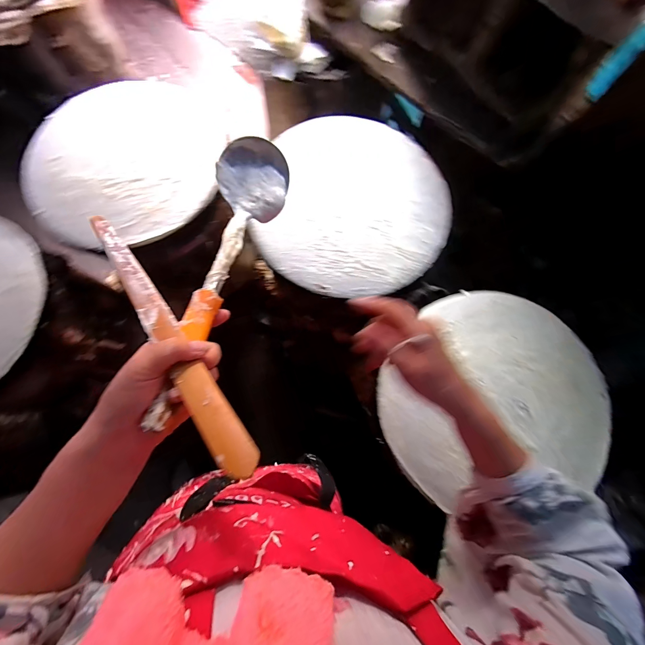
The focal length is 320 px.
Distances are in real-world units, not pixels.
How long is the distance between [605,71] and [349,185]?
1.768 ft

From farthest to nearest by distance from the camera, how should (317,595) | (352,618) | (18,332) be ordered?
(18,332) > (352,618) > (317,595)

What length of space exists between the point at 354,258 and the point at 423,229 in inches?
5.65

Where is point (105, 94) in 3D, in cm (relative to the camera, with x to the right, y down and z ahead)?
(-48.5, -50.9, 70.7)

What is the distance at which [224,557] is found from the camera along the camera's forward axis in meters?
0.23

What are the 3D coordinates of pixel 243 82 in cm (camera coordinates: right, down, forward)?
(-43.7, -133.0, 175.5)

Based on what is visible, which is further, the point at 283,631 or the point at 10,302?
the point at 10,302

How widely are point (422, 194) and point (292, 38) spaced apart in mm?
421

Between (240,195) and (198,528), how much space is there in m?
0.38

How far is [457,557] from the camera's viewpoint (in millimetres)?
423

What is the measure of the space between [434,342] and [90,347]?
761 mm

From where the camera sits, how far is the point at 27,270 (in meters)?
0.57

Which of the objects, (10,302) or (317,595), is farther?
(10,302)

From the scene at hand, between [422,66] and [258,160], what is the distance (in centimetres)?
52.5

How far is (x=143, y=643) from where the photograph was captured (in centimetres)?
13.3

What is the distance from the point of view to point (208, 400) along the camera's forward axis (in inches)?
9.86

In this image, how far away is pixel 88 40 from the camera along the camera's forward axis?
131.0 cm

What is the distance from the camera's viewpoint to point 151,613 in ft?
0.47

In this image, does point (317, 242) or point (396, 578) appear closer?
point (396, 578)

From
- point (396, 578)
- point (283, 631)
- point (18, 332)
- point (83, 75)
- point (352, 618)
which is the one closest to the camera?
point (283, 631)

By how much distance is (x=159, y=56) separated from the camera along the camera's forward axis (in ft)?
6.06

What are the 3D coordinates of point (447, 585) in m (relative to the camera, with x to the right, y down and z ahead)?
(0.158, 0.333, 0.400)

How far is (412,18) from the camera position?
64.5cm
